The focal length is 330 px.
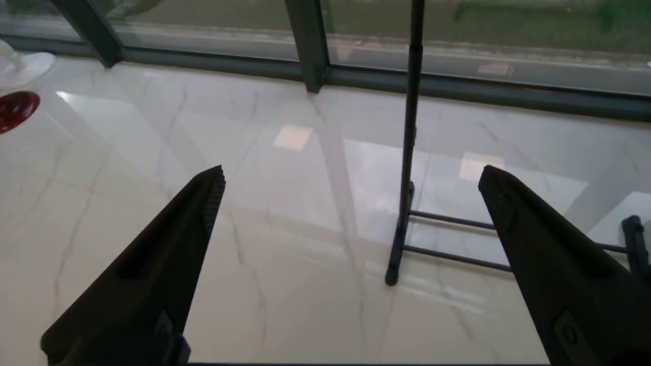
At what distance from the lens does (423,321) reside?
3.324 ft

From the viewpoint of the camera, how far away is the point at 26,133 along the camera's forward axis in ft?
5.92

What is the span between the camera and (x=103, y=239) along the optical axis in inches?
52.72

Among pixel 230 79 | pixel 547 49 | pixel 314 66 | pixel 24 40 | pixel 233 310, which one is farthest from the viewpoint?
pixel 24 40

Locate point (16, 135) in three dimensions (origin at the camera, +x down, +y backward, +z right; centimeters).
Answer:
(-27.8, -181.2, -168.7)

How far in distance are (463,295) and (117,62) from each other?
91.59 inches

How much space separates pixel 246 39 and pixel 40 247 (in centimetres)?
133.2

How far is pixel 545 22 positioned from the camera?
119.4 centimetres

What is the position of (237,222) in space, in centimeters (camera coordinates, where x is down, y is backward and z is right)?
(14.3, -129.9, -33.2)

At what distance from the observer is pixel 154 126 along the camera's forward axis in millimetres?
1683

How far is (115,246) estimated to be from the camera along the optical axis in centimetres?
130.5

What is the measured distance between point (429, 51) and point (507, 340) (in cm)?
114.5

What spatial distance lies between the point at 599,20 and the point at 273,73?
136.4 centimetres

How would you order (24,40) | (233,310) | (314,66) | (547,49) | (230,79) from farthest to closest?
(24,40)
(230,79)
(314,66)
(547,49)
(233,310)

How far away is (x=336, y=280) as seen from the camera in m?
1.12

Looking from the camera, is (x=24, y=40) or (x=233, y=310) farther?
(x=24, y=40)

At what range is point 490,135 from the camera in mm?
1360

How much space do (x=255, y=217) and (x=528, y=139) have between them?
1.14 m

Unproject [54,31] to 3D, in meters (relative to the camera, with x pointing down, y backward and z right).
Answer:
(-1.066, -2.246, -1.836)

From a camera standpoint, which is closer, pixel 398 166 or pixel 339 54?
pixel 398 166

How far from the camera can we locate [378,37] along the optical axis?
1.46 m

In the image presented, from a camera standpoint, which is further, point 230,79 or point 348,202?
point 230,79

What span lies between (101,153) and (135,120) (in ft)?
0.78
